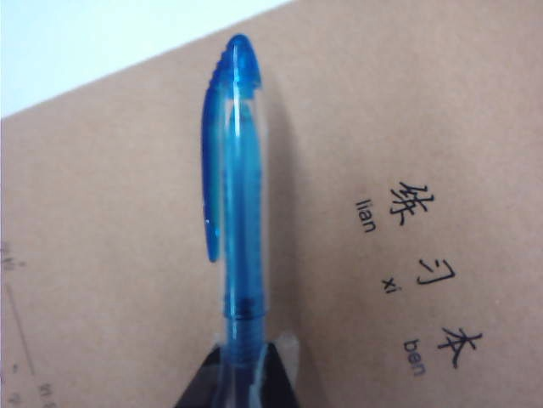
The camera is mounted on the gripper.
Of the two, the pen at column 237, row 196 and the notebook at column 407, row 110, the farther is the notebook.
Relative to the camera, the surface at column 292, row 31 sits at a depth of 129 millimetres.
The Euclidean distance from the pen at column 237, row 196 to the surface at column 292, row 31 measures 64 millimetres.
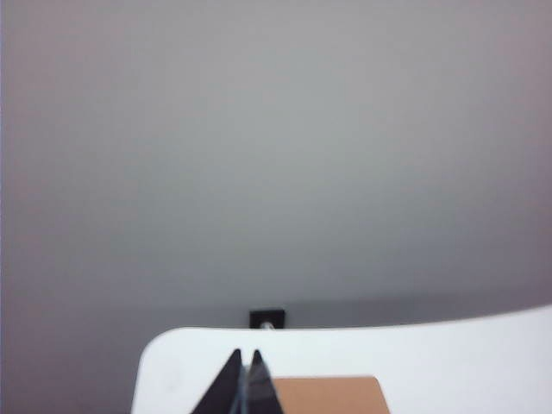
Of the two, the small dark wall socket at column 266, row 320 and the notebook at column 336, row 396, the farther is the small dark wall socket.
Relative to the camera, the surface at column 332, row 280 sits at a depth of 932 millimetres.
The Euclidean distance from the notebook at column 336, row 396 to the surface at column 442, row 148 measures 581 millimetres.
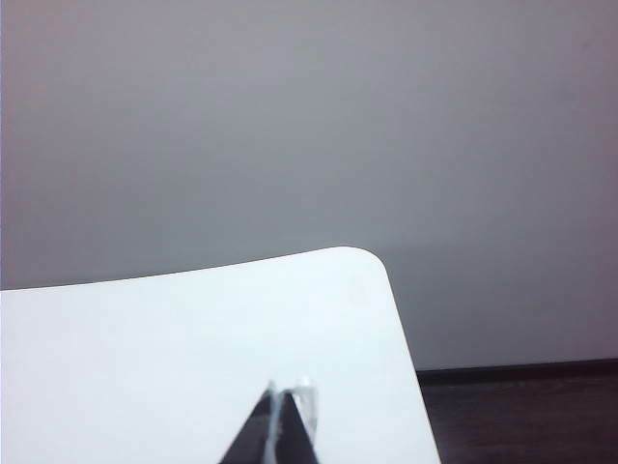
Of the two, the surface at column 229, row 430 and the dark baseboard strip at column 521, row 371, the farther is the dark baseboard strip at column 521, row 371.
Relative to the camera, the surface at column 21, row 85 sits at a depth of 715 millimetres.
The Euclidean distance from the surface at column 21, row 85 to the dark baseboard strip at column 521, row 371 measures 1222 millimetres.
